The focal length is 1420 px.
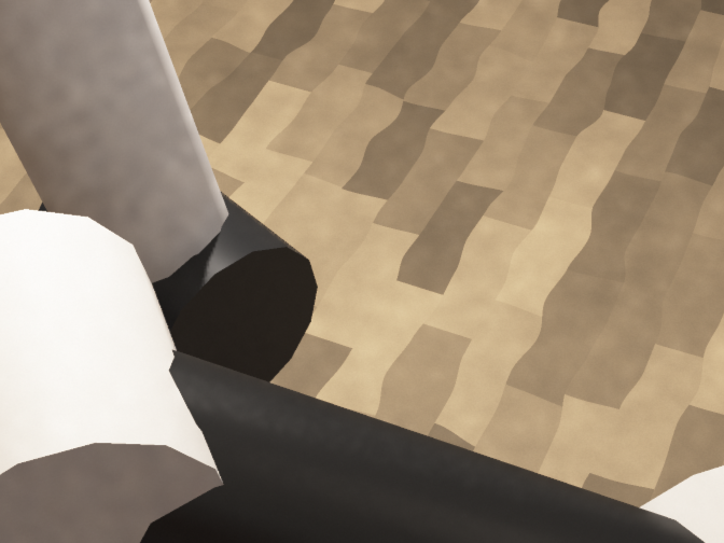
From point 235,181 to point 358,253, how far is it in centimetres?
9.9

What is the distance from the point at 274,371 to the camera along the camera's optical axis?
585mm

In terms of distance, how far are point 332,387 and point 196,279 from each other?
242mm

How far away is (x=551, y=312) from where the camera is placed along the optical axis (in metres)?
0.797

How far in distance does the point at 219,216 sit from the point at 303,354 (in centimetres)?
24.3

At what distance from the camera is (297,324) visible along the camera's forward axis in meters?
0.580

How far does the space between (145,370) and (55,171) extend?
0.180m

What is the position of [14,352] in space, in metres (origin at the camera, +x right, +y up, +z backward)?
(-0.076, -0.018, -0.312)

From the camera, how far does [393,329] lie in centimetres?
78.6

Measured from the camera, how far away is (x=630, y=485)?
2.329ft

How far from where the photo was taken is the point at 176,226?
51.5 cm

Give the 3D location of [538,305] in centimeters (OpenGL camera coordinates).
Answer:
(10.0, -1.9, -80.1)

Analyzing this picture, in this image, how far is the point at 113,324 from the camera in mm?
326

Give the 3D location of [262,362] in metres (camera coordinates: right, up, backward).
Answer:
(-0.040, -0.037, -0.576)

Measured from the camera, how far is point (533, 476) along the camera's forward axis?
345mm

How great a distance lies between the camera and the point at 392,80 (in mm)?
955

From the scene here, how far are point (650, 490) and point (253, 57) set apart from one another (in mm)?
427
